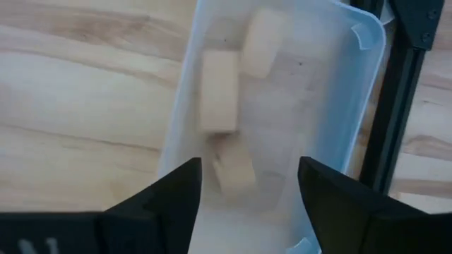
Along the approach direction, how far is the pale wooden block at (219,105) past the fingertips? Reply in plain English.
Approx. 6.8 cm.
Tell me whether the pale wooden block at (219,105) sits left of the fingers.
Yes.
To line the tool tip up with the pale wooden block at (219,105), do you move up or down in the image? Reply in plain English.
It has to go up to point at the pale wooden block at (219,105).
